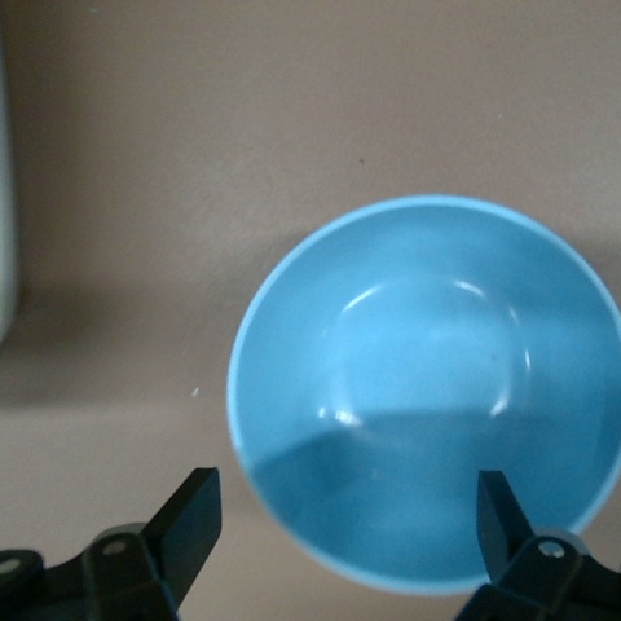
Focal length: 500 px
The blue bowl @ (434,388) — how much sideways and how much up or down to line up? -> right by 3.3 cm, then up by 2.8 cm
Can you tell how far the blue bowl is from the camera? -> 20.9 cm
